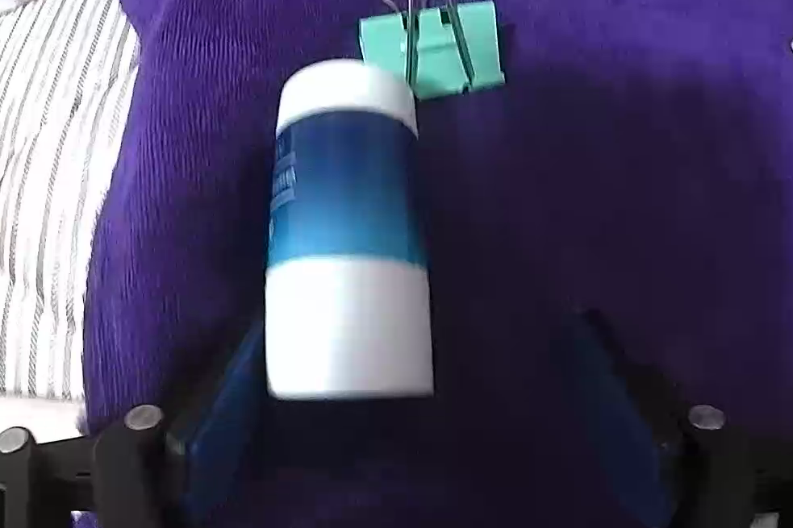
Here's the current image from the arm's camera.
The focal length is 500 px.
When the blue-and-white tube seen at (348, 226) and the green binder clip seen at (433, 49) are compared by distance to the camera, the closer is the blue-and-white tube.
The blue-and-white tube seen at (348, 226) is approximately 3.2 cm in width.
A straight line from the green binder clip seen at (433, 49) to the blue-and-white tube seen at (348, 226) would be 6.9 cm long.
